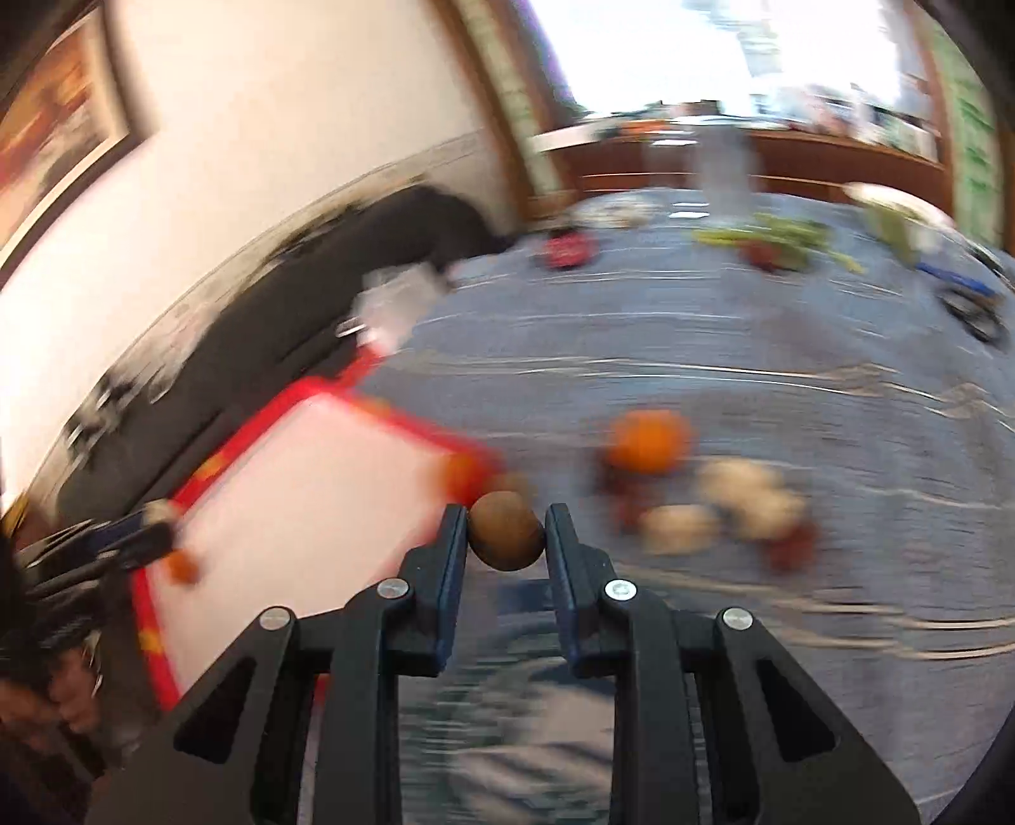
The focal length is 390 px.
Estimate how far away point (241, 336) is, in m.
0.879
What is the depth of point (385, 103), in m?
1.076
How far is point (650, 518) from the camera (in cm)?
16.8
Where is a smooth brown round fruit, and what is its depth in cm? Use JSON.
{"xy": [506, 532], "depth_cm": 10.9}
